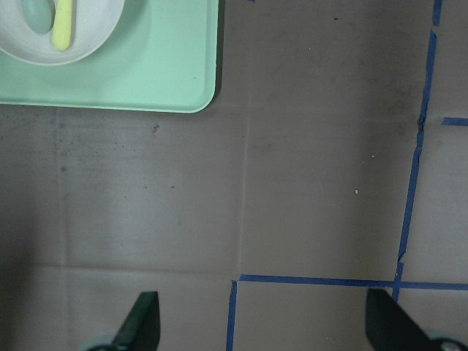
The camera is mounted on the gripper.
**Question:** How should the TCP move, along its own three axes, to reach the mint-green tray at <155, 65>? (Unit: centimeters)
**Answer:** left: 11.7, then up: 17.0, then forward: 29.0

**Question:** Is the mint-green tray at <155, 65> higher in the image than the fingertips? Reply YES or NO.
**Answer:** YES

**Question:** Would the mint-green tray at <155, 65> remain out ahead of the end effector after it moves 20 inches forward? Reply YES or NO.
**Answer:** NO

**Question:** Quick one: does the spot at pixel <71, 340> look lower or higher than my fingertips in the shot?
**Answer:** lower

